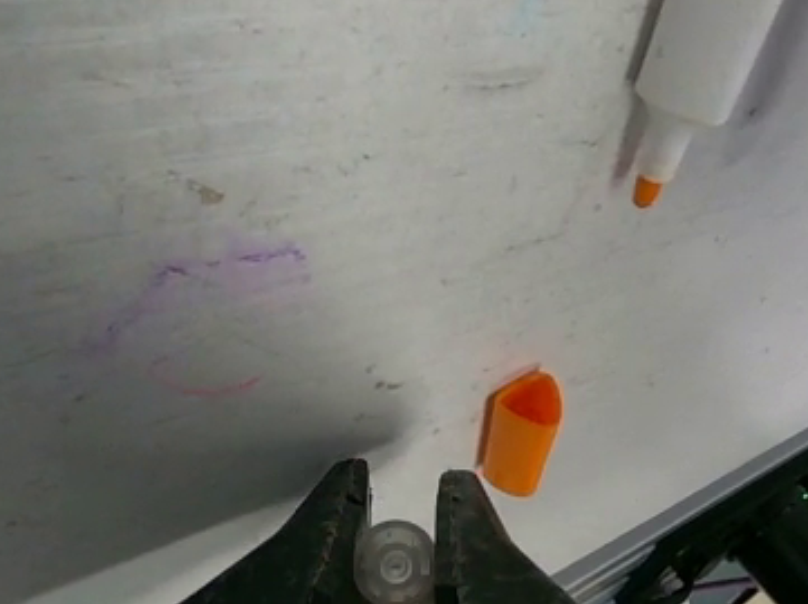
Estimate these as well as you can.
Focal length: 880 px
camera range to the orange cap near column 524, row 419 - 16.4 centimeters
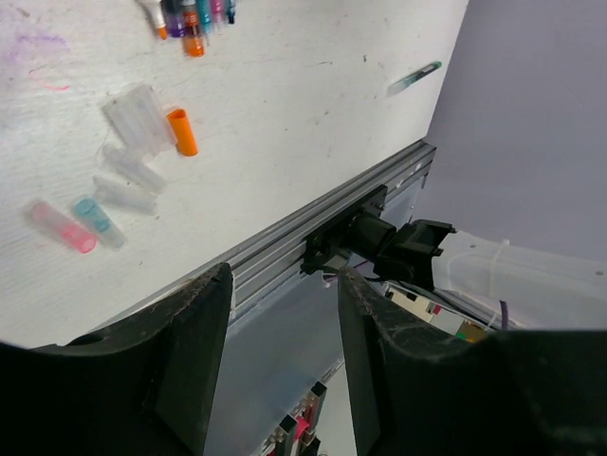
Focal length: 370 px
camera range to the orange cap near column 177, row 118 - 24.1 centimeters
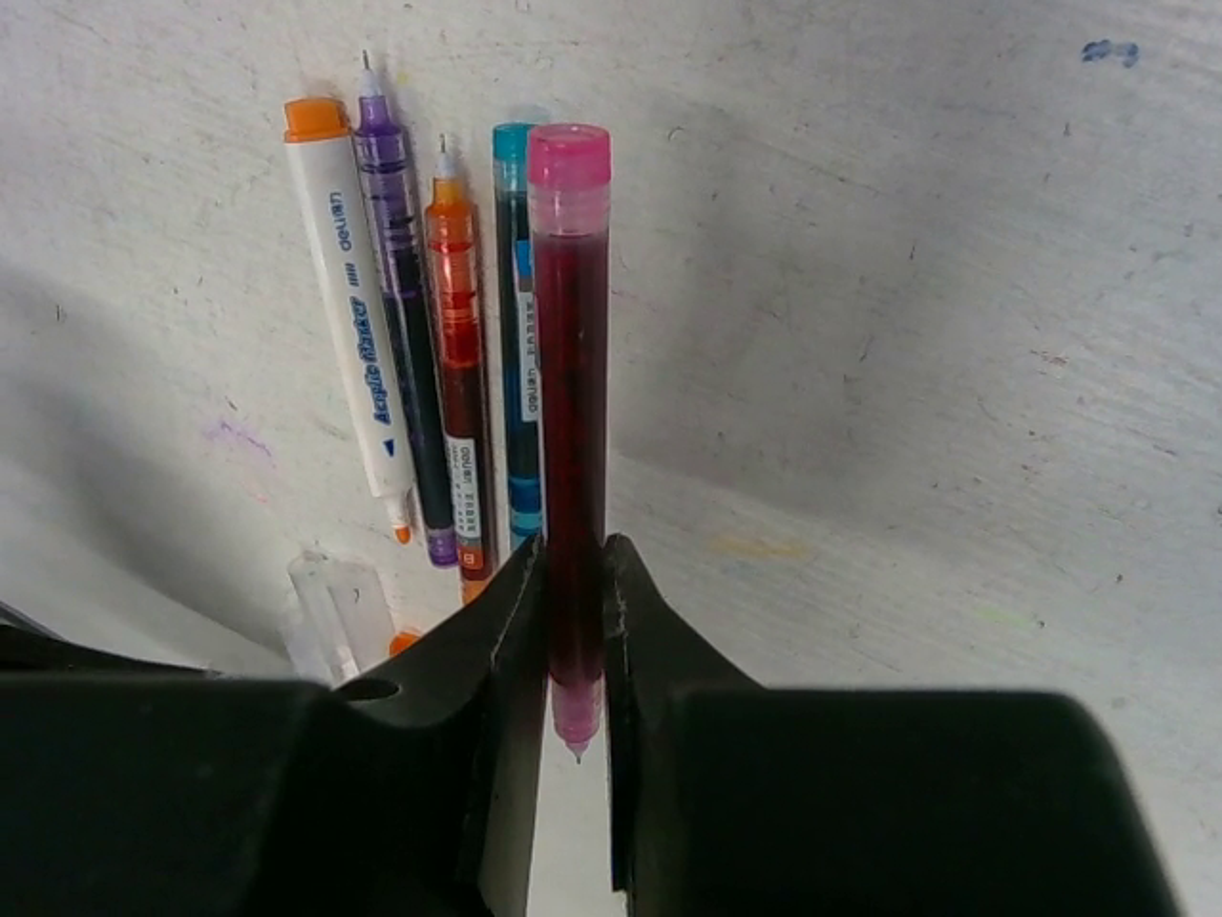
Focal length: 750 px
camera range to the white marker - 14.9 centimeters
